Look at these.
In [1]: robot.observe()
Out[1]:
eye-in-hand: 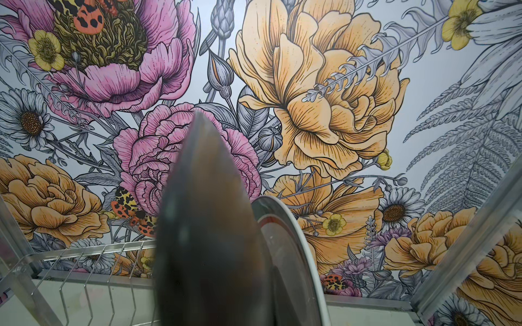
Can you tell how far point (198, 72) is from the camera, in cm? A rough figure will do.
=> 34 centimetres
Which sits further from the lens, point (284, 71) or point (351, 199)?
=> point (351, 199)
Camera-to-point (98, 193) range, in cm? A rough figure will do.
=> 45 centimetres
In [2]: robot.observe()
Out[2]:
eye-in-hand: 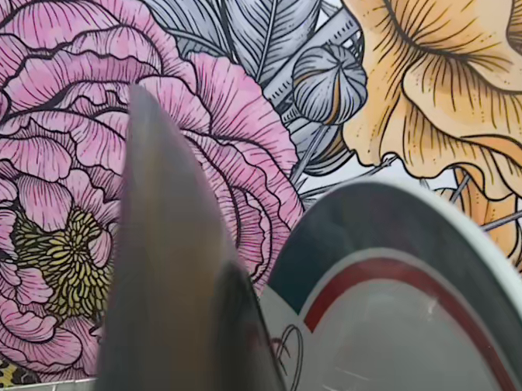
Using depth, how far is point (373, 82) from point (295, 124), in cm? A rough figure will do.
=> 6 centimetres
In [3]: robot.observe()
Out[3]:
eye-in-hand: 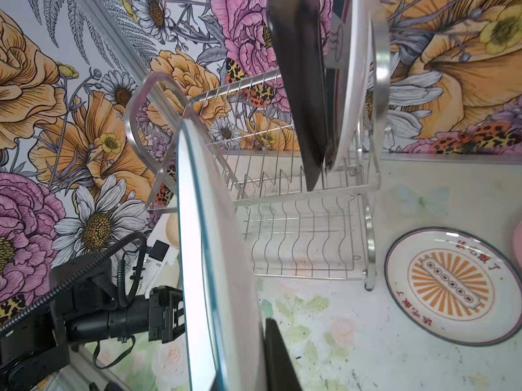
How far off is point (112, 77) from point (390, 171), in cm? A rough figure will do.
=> 83 centimetres
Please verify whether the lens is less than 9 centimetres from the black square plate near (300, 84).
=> no
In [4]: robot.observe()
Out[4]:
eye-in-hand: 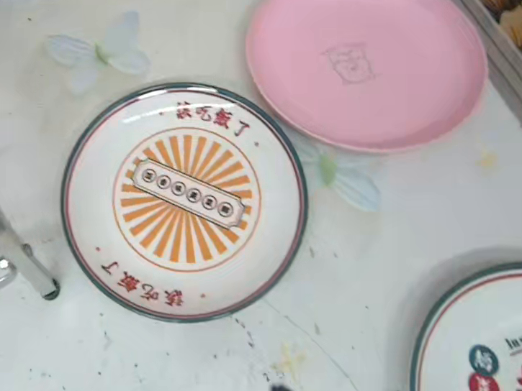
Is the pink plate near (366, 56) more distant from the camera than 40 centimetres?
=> yes
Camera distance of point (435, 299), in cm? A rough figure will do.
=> 42 centimetres
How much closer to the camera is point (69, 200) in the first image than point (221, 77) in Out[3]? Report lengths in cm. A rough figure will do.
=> 19 centimetres
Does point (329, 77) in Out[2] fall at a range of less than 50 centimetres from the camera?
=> yes
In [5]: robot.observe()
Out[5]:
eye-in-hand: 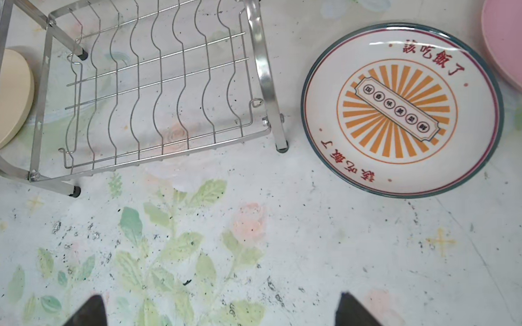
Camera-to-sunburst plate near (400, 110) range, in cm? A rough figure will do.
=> 37 centimetres
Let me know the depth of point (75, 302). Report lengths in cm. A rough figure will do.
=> 37 centimetres
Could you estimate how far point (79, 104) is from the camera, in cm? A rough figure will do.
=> 44 centimetres
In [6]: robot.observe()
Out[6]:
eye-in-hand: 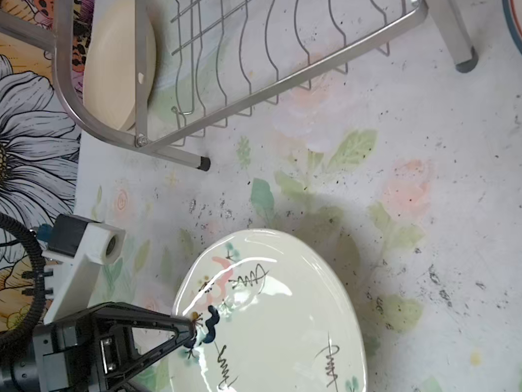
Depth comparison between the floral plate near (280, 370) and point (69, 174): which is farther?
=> point (69, 174)
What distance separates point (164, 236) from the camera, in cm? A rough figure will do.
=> 49 centimetres
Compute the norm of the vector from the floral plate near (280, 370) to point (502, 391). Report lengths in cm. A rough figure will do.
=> 20 centimetres
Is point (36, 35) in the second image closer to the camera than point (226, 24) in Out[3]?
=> yes
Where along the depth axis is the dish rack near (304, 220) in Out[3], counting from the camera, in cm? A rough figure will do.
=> 58 centimetres
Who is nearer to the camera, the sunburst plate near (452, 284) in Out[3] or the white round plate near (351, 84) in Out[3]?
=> the white round plate
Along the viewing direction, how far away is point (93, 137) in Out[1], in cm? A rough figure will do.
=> 39 centimetres
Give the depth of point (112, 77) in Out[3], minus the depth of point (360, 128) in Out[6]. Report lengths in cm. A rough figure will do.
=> 37 centimetres
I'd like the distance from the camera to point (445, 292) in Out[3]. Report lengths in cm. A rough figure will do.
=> 40 centimetres
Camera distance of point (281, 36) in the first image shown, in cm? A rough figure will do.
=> 31 centimetres
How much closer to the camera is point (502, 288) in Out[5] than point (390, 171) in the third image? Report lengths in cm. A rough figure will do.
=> 27 centimetres
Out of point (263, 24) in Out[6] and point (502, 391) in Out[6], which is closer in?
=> point (502, 391) in Out[6]
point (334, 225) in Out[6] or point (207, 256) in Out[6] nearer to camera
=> point (334, 225) in Out[6]
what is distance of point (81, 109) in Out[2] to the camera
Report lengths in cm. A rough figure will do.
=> 38 centimetres
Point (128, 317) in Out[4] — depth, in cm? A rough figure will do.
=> 37 centimetres
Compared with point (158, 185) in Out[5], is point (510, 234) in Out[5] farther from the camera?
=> no
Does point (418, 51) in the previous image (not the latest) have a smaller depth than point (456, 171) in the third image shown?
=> yes
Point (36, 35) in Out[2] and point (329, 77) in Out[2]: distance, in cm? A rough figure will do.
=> 19 centimetres
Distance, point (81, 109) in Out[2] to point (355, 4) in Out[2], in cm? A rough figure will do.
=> 20 centimetres
